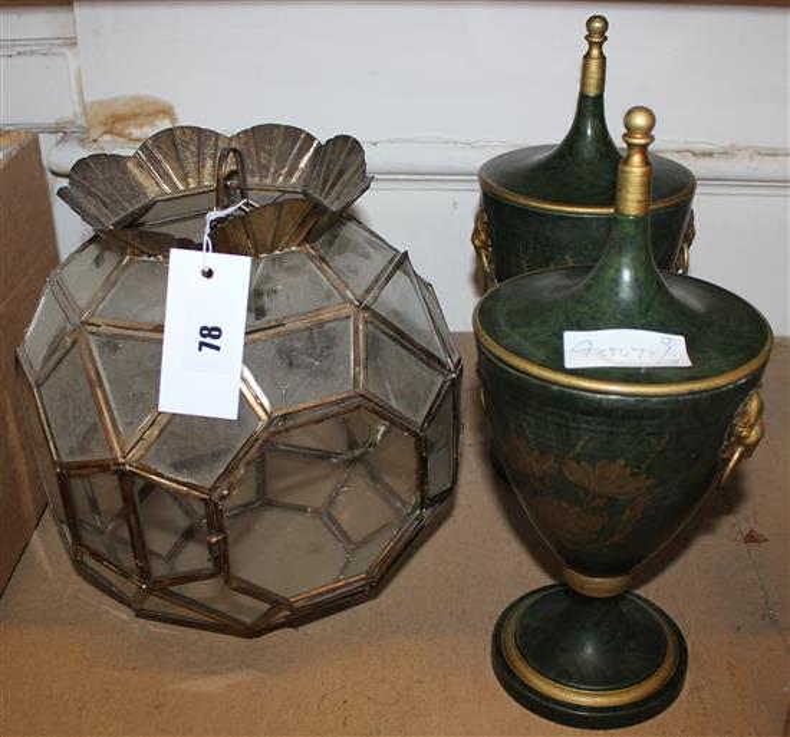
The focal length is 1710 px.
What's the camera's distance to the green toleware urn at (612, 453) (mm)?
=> 832 millimeters
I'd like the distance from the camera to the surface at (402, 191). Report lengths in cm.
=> 124.9 centimeters
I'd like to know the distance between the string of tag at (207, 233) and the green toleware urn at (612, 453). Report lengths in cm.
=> 22.8 centimeters
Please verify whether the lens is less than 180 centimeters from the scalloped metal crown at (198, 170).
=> Yes
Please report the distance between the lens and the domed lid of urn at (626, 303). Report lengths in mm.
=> 849 millimeters
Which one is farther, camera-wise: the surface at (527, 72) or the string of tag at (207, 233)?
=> The surface at (527, 72)
